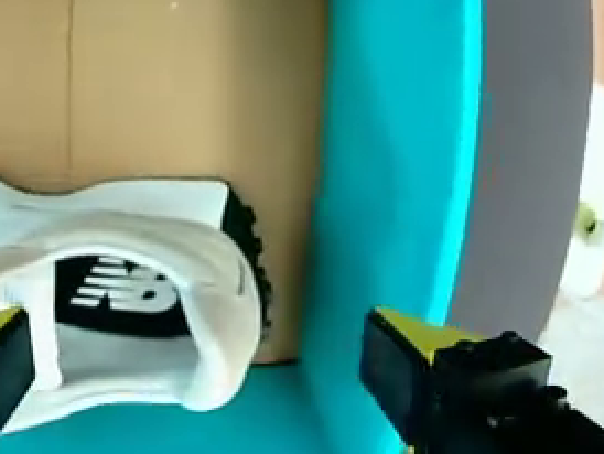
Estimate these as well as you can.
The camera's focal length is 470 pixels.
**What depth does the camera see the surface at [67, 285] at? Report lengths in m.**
Maybe 0.216 meters.

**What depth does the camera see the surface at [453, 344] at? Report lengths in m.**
Maybe 0.094 meters.

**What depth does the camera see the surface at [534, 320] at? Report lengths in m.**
Maybe 0.379 meters.

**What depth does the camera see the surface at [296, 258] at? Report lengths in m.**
Maybe 0.289 meters.

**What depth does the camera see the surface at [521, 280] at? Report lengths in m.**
Maybe 0.356 meters.

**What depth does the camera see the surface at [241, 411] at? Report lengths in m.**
Maybe 0.261 meters.

